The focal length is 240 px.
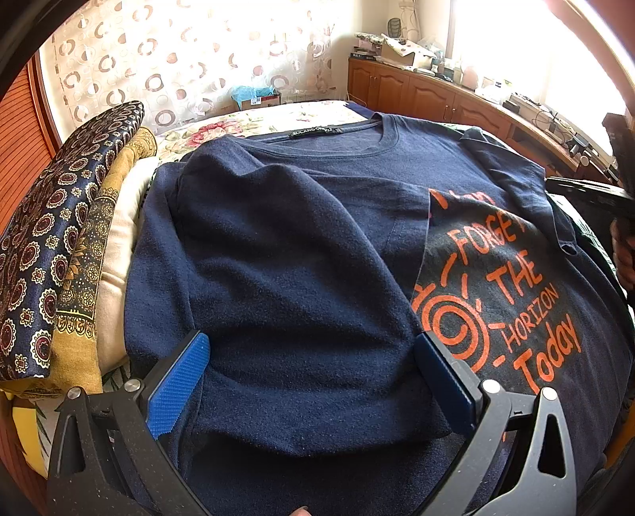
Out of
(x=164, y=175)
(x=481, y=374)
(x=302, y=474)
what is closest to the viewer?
(x=302, y=474)

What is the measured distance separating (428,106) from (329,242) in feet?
5.14

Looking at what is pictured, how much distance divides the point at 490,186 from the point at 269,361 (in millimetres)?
241

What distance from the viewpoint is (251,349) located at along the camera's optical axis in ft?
0.33

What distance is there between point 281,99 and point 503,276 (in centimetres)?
196.7

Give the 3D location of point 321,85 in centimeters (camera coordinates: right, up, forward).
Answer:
(7.9, 145.2, 157.6)

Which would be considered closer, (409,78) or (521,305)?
(521,305)

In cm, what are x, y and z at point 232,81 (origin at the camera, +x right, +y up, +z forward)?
(-57.0, 133.0, 132.3)

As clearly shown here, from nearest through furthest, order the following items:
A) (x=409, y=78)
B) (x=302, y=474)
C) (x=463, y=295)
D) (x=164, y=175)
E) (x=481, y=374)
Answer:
(x=302, y=474)
(x=481, y=374)
(x=463, y=295)
(x=164, y=175)
(x=409, y=78)

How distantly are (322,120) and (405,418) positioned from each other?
112.1cm

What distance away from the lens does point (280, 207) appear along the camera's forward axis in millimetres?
124

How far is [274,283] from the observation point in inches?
4.29

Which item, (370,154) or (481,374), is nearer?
(481,374)

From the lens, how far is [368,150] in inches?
8.41

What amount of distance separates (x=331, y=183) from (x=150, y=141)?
21.0cm

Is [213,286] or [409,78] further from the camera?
[409,78]

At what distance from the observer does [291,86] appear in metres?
1.50

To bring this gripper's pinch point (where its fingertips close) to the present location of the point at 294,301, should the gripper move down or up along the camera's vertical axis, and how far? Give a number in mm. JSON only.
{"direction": "up", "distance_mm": 20}

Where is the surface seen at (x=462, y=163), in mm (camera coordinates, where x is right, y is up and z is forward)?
(164, 113, 212)

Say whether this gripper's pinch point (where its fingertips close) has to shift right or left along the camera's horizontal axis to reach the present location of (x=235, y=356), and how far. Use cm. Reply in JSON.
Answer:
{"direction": "left", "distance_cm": 3.3}

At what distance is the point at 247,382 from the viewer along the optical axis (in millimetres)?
93

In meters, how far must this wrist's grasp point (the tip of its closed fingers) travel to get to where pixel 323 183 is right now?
0.10

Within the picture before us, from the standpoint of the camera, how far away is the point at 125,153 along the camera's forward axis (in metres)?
0.14

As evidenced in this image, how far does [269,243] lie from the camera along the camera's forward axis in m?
0.12

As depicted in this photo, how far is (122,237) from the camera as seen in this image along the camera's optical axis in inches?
4.77

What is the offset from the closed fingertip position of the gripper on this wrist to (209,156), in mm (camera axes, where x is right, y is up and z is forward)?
(-65, 105, 5)

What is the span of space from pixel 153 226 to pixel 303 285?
10.0 centimetres
